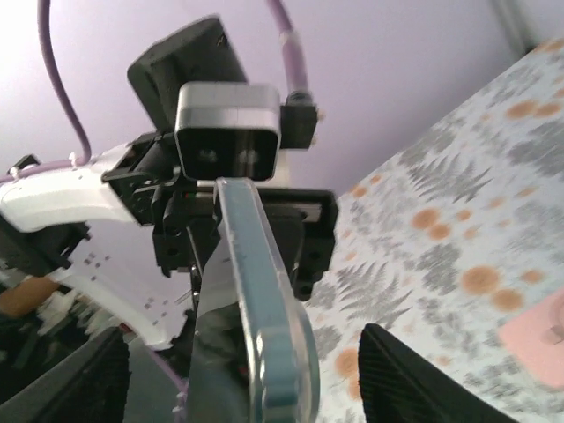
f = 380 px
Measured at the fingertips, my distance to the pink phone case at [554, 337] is 40.7 cm.
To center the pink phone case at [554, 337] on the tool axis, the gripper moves 29.4 cm right and 18.7 cm down.
